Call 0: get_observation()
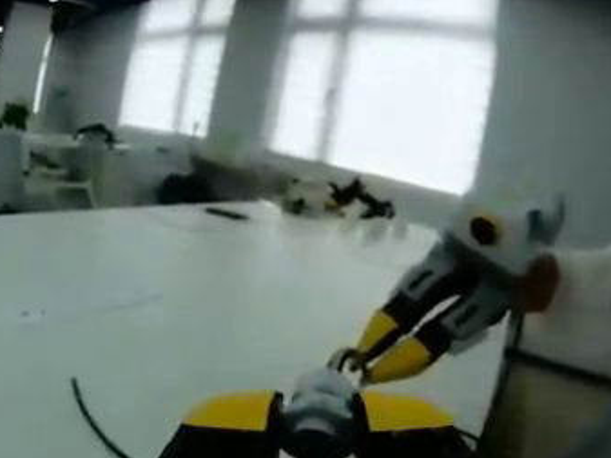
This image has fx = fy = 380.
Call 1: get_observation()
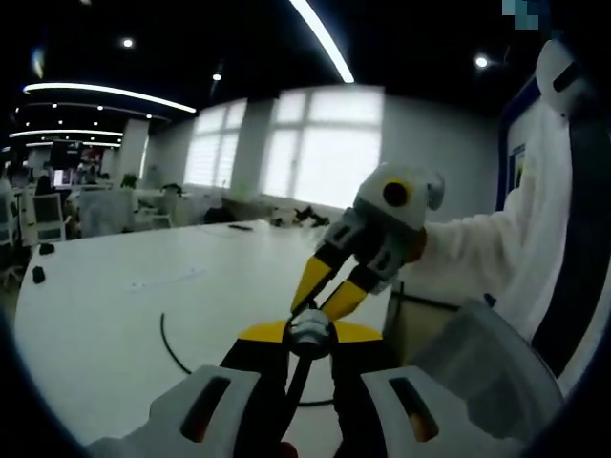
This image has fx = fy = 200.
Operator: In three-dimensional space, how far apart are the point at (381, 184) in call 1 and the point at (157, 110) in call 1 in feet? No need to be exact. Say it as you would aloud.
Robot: Eighteen feet.
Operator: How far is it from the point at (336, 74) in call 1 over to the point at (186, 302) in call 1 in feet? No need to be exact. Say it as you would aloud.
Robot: Ten feet.
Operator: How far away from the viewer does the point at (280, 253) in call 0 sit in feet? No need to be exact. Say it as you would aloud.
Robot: Three feet.
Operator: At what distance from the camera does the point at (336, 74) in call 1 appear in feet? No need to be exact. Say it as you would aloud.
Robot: Seven feet.
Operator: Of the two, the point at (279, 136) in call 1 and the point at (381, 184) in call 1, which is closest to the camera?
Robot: The point at (381, 184) in call 1.
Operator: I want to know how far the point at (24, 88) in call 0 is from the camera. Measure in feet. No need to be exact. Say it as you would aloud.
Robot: Thirteen feet.
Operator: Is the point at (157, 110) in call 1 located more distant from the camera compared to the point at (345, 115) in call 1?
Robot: Yes.
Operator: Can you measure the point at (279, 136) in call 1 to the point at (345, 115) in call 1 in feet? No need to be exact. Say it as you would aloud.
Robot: Three feet.
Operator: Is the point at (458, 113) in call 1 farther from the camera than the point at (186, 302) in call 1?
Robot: Yes.
